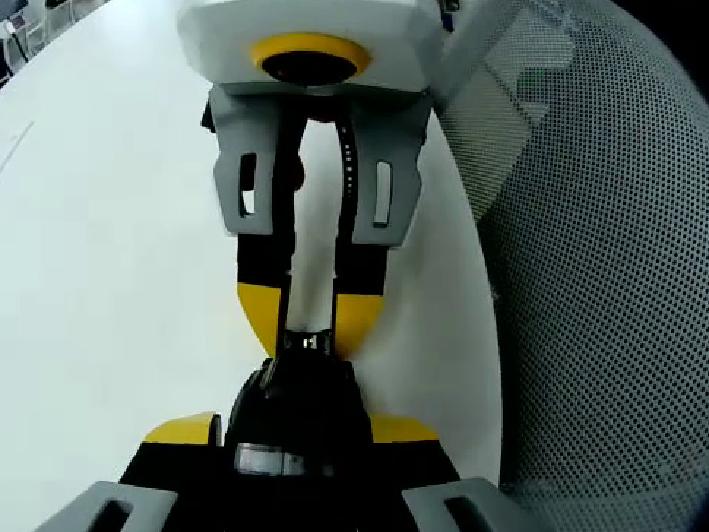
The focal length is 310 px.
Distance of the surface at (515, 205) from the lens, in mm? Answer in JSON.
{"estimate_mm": 218}
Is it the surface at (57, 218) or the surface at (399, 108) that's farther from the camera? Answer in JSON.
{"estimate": "surface at (57, 218)"}
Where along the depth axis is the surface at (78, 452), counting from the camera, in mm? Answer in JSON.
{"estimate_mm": 113}
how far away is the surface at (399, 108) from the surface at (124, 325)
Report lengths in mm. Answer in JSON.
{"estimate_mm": 201}
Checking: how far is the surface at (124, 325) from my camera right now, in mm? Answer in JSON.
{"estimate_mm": 159}
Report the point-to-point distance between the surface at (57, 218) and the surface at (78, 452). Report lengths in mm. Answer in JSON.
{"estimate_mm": 212}
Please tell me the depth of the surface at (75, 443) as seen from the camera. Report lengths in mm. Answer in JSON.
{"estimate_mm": 116}
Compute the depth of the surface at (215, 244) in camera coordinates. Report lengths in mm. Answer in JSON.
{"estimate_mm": 191}
